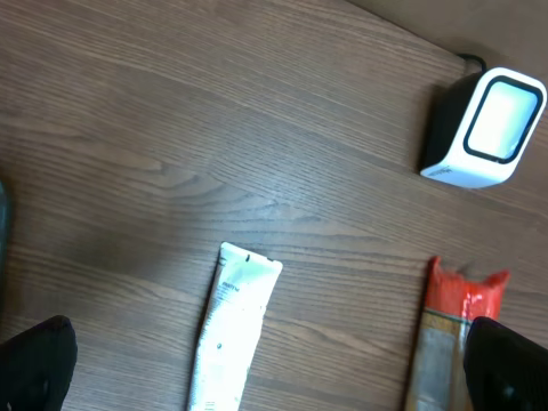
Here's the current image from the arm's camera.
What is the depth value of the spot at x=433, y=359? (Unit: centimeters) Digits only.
46.3

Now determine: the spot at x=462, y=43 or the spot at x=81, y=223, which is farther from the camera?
spot at x=462, y=43

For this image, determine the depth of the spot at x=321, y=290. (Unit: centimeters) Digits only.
42.9

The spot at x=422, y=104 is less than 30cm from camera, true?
Nope.

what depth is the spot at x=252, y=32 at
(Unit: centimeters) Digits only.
40.9

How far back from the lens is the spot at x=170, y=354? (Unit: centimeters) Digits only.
38.7

